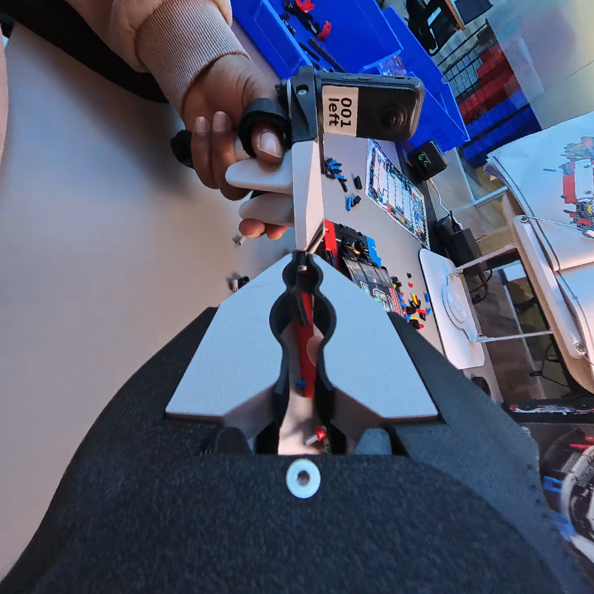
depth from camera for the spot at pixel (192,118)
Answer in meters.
Estimated at 0.222 meters.
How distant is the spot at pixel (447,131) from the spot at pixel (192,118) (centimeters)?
~66.1 centimeters
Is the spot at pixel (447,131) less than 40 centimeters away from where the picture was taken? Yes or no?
No.
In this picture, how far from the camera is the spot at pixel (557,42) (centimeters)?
Somewhere near 311.9 centimeters.
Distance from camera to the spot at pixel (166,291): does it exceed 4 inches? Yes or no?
Yes.
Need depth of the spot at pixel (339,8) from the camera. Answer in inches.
About 20.0 inches.
